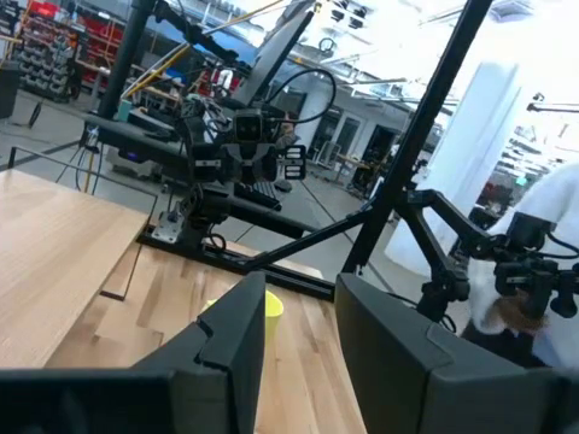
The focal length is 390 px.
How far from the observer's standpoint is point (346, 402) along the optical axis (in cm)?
58.7

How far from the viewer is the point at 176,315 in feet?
1.981

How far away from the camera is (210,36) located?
3.966ft

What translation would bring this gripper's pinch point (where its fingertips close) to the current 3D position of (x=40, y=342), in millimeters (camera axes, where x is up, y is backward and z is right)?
(-68, -151, -178)

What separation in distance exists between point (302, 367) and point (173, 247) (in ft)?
1.173

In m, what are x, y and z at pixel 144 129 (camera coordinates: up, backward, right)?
(0.260, -1.136, -0.433)

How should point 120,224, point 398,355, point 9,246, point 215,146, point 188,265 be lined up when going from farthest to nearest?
1. point 188,265
2. point 215,146
3. point 120,224
4. point 9,246
5. point 398,355

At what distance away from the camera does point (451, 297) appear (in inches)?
33.50

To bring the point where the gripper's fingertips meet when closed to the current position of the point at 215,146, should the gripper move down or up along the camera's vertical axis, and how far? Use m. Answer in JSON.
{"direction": "up", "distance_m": 0.132}

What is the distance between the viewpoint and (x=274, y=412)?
504 mm

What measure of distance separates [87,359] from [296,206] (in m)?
0.951

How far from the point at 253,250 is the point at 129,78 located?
681mm

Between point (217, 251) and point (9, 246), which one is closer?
point (9, 246)

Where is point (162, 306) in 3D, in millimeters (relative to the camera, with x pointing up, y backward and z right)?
(-143, -608, -203)

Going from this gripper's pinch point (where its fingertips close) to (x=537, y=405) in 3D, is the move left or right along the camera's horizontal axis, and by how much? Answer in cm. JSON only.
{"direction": "right", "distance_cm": 2.0}

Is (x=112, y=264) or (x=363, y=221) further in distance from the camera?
(x=363, y=221)

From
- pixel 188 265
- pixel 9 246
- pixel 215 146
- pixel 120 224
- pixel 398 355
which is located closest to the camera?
pixel 398 355

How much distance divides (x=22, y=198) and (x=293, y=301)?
541mm

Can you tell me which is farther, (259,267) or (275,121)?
(259,267)

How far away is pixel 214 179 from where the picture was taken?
0.635 meters

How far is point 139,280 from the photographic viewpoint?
0.650 m

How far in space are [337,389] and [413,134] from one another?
0.475 metres

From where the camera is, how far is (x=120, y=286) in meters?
0.611

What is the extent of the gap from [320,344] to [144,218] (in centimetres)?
38.7

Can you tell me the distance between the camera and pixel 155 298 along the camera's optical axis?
0.621 m

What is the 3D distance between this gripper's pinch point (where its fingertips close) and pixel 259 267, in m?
0.785

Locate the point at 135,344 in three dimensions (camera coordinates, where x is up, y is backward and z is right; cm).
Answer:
(-17.0, -50.7, -20.6)
